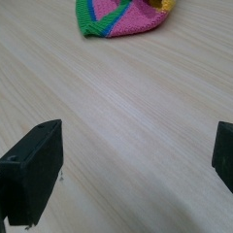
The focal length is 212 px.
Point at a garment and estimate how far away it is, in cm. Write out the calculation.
Location: (125, 15)
Edges: (77, 18), (165, 18)
Apparent size = 165 - 77 = 88 px
True size ≈ 10.6 cm
Depth = focal length * true size / apparent size = 212 * 10.6 / 88 = 25.5 cm
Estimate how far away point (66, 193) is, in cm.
13.7
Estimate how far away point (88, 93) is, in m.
0.189
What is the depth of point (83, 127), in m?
0.167
